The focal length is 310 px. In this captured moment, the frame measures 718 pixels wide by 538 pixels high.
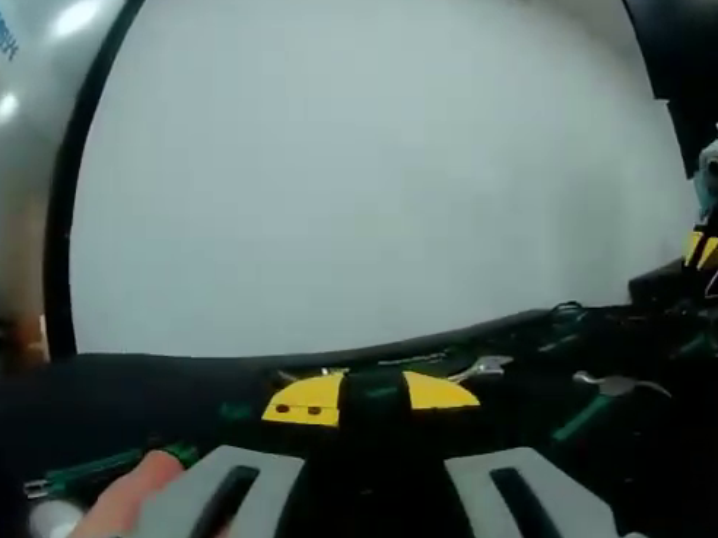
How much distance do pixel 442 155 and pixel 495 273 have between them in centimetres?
35.1

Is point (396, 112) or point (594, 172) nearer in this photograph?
point (396, 112)

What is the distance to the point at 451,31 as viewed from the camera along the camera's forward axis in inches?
32.57

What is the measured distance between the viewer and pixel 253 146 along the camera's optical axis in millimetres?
629

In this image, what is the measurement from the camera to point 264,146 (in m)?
0.64

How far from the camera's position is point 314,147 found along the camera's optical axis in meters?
0.67

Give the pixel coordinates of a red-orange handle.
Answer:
[130, 508]

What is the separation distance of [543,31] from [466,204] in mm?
1230

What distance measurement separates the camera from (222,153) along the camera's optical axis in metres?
0.61

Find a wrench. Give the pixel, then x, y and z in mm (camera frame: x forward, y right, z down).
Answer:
[480, 366], at (296, 125, 105)

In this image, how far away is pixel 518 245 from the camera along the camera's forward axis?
81.2 cm

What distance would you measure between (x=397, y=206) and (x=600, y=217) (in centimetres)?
90.8

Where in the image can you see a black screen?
(692, 48)

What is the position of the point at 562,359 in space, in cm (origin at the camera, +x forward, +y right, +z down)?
(26.0, 20.7, 10.0)

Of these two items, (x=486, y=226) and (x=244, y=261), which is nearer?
(x=244, y=261)

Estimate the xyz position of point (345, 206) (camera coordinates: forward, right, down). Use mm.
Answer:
(679, -32, -139)

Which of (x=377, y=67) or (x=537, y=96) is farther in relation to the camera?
(x=537, y=96)

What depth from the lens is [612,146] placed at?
1047 mm

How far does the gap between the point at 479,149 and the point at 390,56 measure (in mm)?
387

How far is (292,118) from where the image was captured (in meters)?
0.66
